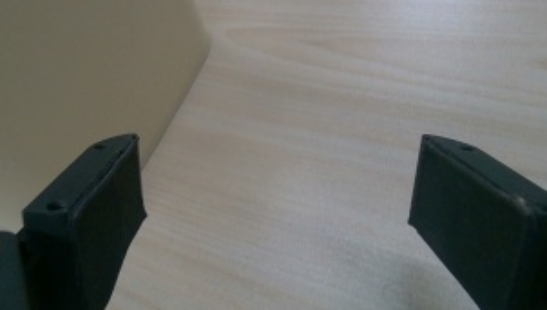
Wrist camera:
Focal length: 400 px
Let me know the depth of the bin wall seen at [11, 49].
0.110 meters.
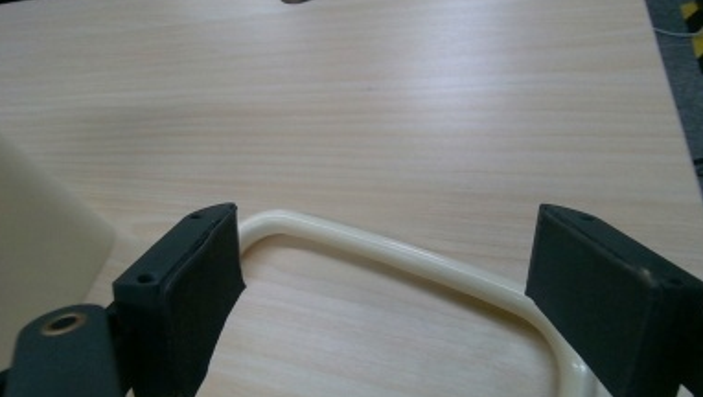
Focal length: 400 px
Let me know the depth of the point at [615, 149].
0.185 meters.
